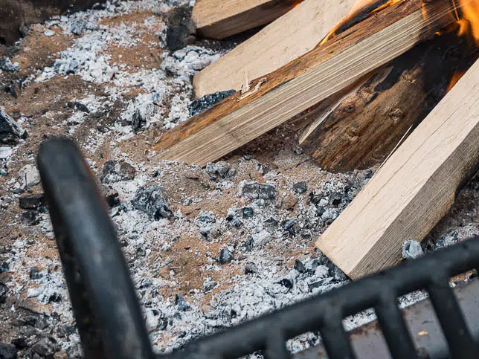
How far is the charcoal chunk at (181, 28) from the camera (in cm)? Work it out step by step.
Endpoints: (179, 5), (179, 49)
True size ≈ 3.9 cm
Apparent size = 49 - 5 = 44 px
Focal length ≈ 1770 px
Distance from the camera = focal length * true size / apparent size = 1770 * 3.9 / 44 = 156.9 cm
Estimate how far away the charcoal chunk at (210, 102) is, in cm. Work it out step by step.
Endpoints: (189, 114), (235, 90)
True size ≈ 4.4 cm
Apparent size = sqrt((235 - 189)^2 + (114 - 90)^2) = 52 px
Distance from the camera = focal length * true size / apparent size = 1770 * 4.4 / 52 = 149.8 cm
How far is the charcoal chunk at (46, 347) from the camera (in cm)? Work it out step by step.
Endpoints: (30, 348), (59, 348)
True size ≈ 2.1 cm
Apparent size = 59 - 30 = 29 px
Distance from the camera = focal length * true size / apparent size = 1770 * 2.1 / 29 = 128.2 cm
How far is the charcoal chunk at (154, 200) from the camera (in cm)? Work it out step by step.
Endpoints: (131, 203), (170, 203)
True size ≈ 3.1 cm
Apparent size = 170 - 131 = 39 px
Distance from the camera = focal length * true size / apparent size = 1770 * 3.1 / 39 = 140.7 cm
